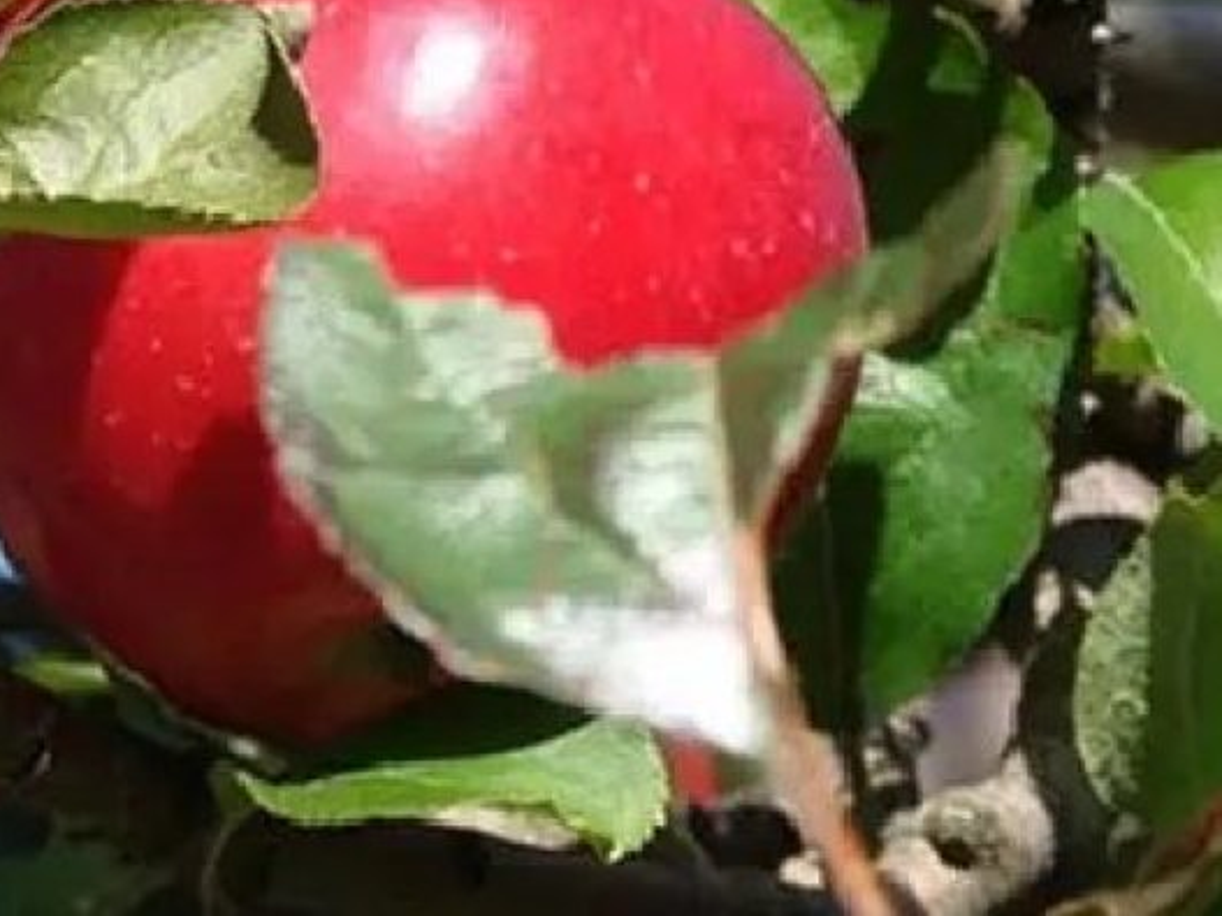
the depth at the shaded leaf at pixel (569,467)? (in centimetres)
~49.3 cm.
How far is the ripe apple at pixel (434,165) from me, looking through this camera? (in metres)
~0.594 m.
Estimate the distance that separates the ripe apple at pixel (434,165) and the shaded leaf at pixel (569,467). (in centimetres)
~10.3 cm.
